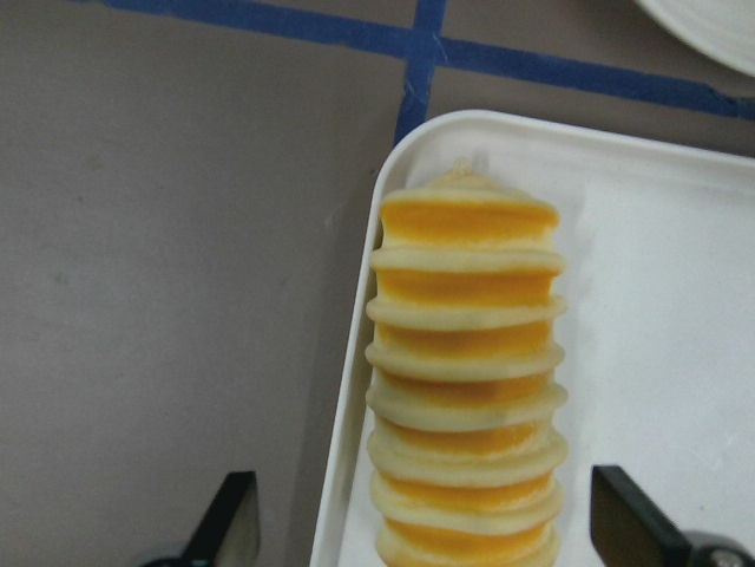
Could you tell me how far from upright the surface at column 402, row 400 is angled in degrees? ~55°
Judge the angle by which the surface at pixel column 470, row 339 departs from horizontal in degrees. ~7°
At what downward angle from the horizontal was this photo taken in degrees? ~80°
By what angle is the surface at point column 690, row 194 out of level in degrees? ~1°
